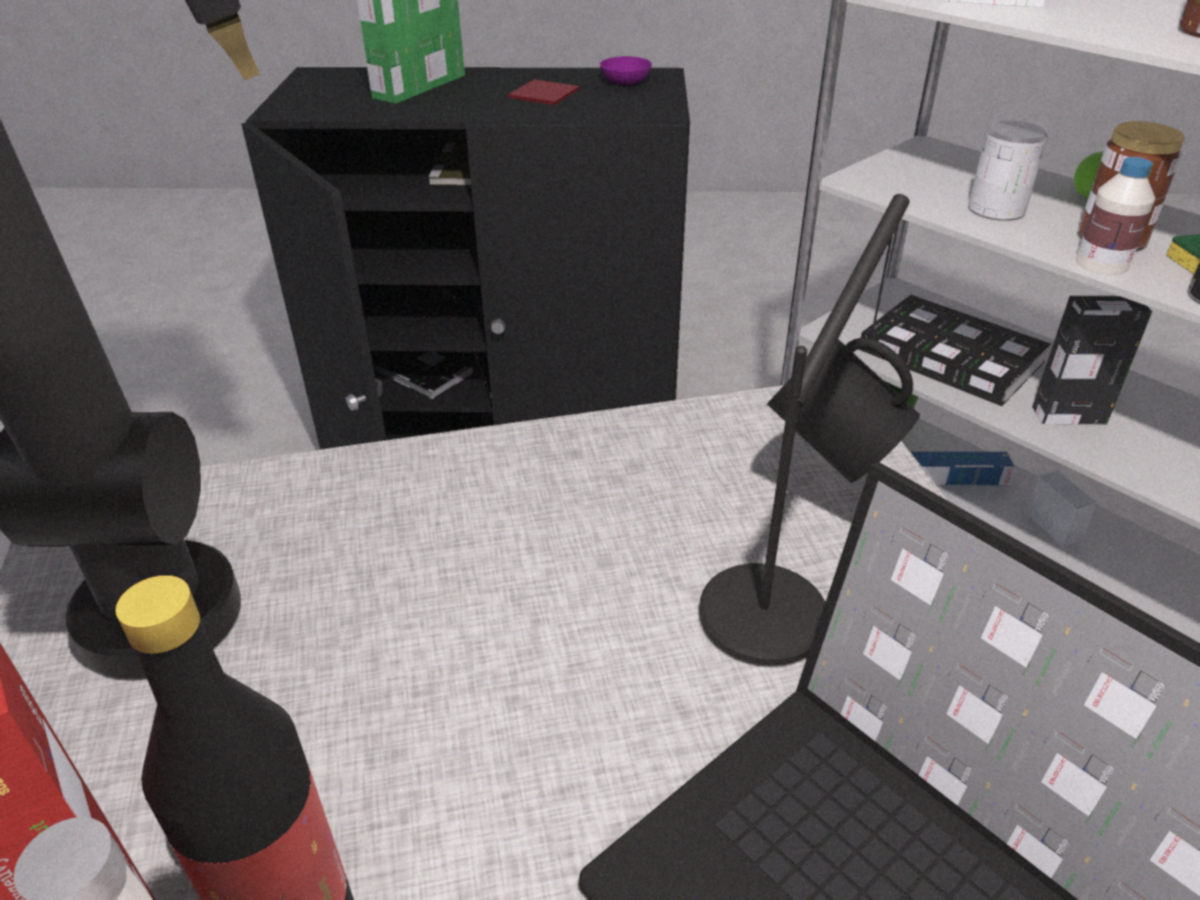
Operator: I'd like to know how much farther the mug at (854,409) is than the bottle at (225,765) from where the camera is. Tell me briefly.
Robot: Close to 0.359 m.
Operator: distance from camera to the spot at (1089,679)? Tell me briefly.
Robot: Somewhere near 0.545 m.
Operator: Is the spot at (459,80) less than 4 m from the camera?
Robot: yes
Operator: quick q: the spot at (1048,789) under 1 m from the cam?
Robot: yes
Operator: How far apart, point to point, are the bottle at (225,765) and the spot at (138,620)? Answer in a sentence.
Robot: I'd say 0.092 m.
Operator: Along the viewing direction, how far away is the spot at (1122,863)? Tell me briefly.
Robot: 0.559 m.
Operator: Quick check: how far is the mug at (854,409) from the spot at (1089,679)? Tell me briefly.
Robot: Roughly 0.319 m.
